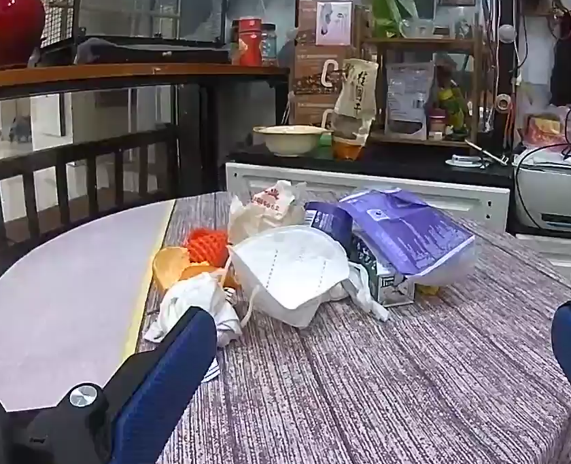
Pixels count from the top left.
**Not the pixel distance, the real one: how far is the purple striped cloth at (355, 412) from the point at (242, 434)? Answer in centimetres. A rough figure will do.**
9

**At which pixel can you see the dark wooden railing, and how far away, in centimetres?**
(29, 175), 124 cm

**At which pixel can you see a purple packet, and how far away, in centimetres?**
(410, 232), 44 cm

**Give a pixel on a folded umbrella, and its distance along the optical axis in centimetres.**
no folded umbrella in view

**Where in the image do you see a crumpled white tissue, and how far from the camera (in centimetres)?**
(192, 293), 36 cm

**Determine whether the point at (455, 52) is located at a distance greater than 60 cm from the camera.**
yes

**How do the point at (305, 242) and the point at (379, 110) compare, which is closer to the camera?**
point at (305, 242)

